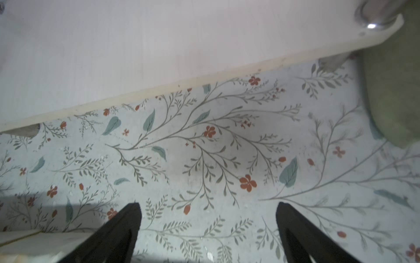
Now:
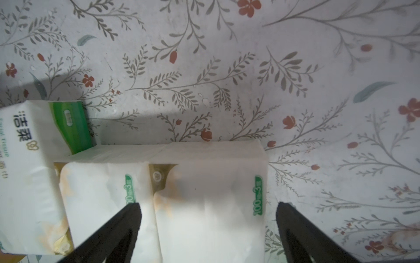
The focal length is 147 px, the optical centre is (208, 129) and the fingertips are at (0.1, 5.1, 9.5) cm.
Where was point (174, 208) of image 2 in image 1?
out of view
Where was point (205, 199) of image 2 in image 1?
out of view
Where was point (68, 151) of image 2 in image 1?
out of view
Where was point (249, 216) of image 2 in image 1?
out of view
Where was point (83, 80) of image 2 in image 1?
[108, 213]
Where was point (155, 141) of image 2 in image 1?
out of view
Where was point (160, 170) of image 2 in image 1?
out of view
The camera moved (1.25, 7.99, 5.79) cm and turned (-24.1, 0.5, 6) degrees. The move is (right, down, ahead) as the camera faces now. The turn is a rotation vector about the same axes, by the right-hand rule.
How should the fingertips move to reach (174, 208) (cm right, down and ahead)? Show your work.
Match in image 1: out of view, so can't triangulate
Depth by eye ≈ 11.5 cm
Right of the camera ≈ -2.7 cm
Down from the camera ≈ 5.8 cm
Offset = (right, down, depth) - fingertips = (-2.7, 5.8, 11.5) - (0.1, 5.1, 9.5) = (-2.8, 0.7, 2.0) cm
If I closed now, would that point be between the fingertips? maybe
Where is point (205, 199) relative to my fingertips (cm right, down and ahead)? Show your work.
Match in image 1: out of view, so can't triangulate
Depth by eye ≈ 11.0 cm
Right of the camera ≈ -0.2 cm
Down from the camera ≈ 4.9 cm
Offset = (right, down, depth) - fingertips = (-0.2, 4.9, 11.0) - (0.1, 5.1, 9.5) = (-0.3, -0.2, 1.5) cm
If I closed now, would that point be between the fingertips? maybe
